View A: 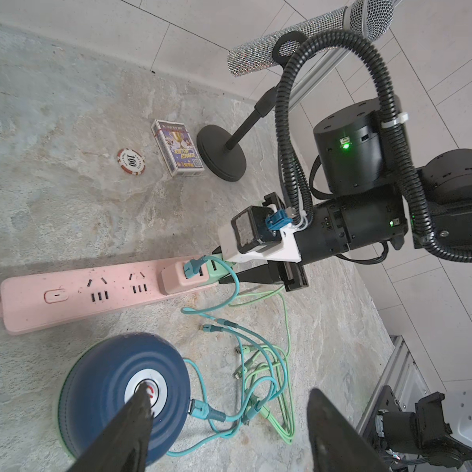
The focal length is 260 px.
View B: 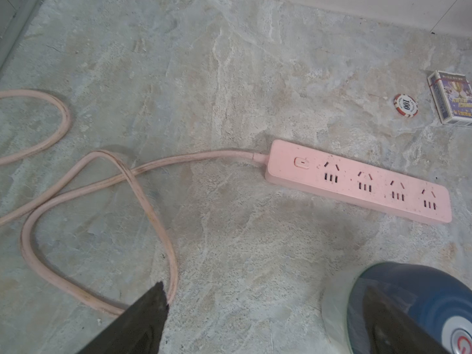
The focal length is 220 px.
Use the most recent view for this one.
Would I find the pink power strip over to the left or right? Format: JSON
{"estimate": "right"}
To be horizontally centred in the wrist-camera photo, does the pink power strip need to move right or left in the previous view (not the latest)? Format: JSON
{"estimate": "right"}
